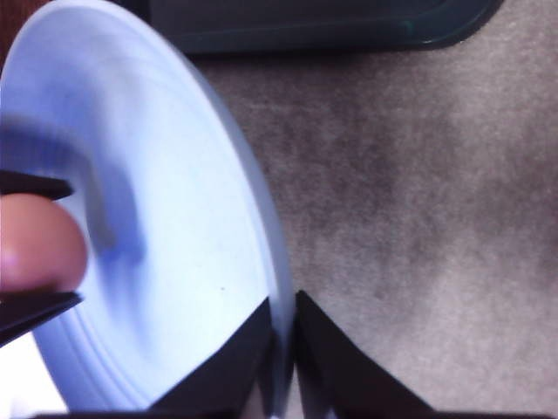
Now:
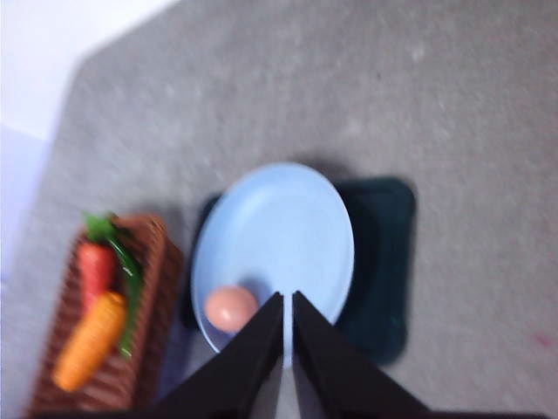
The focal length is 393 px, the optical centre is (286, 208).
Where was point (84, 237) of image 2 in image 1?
out of view
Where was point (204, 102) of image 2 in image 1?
out of view
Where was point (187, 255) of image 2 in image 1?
out of view
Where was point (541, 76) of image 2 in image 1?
out of view
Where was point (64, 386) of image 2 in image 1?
out of view
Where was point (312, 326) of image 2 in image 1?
on the gripper
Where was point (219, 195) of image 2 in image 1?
out of view
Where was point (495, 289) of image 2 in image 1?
out of view
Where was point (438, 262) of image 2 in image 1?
out of view
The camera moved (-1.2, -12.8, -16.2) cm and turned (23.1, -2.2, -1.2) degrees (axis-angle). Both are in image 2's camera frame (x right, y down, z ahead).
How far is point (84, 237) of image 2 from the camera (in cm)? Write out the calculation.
In image 1: out of view, so can't triangulate
Estimated depth ≈ 53.2 cm
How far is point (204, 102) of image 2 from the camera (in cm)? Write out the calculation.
In image 1: out of view, so can't triangulate
Estimated depth ≈ 57.1 cm
